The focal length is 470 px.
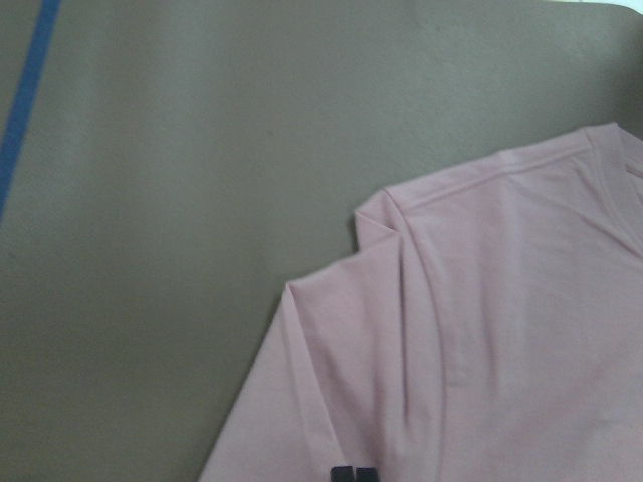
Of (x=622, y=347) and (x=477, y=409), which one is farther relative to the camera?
(x=622, y=347)

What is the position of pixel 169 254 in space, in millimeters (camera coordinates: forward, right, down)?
(219, -72, 5)

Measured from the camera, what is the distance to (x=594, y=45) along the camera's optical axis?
295 millimetres

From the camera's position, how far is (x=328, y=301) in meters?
0.23

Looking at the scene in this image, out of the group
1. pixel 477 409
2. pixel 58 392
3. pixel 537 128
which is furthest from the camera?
pixel 537 128

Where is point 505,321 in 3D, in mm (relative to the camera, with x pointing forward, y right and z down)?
(235, 93, 39)

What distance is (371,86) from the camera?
262mm

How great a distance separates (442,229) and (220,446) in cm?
14.9

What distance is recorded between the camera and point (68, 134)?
228 mm

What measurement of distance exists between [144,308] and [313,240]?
0.279ft

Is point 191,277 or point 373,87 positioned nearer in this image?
point 191,277

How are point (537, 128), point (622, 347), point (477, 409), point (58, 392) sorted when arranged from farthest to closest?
point (537, 128)
point (622, 347)
point (477, 409)
point (58, 392)

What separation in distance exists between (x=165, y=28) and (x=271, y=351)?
0.595 feet

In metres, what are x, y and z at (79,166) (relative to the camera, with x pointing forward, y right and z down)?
(0.224, -0.116, -0.037)

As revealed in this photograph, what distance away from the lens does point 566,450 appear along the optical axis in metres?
0.22

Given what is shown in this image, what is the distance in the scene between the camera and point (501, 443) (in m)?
0.22

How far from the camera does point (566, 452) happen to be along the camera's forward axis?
22.1 centimetres

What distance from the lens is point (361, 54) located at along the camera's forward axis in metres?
0.27

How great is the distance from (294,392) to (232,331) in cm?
3.9

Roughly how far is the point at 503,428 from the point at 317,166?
0.514 feet

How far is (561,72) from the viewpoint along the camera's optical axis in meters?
0.28

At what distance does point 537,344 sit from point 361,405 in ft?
0.31

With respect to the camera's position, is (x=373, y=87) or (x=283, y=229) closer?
(x=283, y=229)
